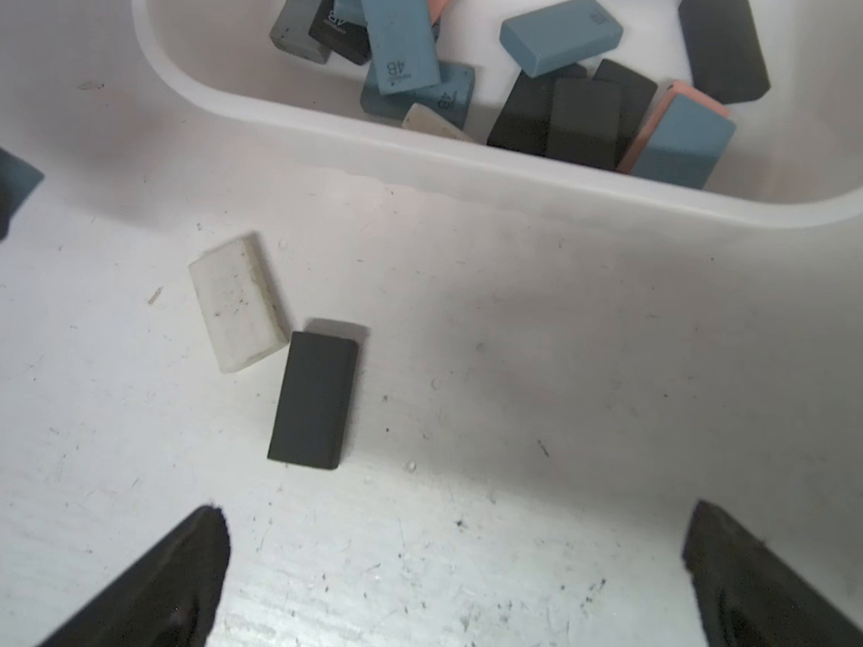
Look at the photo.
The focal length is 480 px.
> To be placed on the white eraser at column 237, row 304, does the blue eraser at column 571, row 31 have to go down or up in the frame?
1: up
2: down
2
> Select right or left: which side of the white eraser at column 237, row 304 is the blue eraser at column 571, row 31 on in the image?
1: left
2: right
2
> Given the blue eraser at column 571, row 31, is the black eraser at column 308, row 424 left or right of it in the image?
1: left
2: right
1
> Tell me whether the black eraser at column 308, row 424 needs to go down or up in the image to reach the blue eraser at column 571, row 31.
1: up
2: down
1
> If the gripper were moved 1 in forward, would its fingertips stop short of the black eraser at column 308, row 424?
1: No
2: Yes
2
